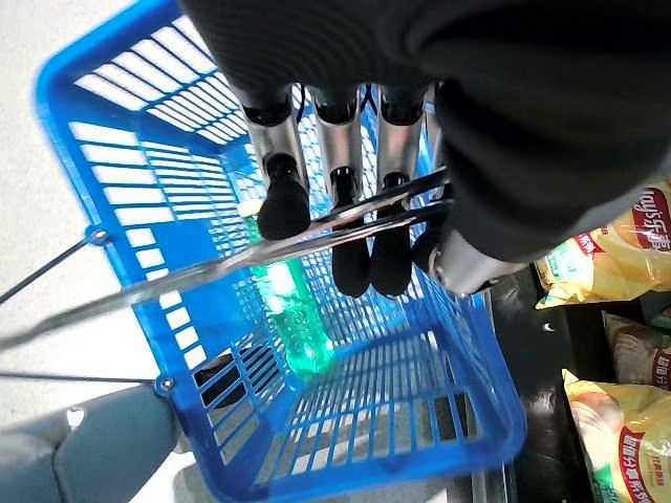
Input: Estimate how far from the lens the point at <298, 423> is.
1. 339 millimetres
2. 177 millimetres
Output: 1
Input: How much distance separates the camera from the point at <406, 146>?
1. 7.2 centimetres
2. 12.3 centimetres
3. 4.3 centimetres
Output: 2
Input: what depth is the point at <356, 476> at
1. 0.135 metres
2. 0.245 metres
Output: 2
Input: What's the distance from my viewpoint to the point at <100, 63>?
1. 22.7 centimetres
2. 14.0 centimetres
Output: 1
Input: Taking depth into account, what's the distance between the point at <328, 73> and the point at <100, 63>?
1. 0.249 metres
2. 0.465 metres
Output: 1
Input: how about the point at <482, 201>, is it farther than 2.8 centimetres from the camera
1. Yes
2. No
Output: 1
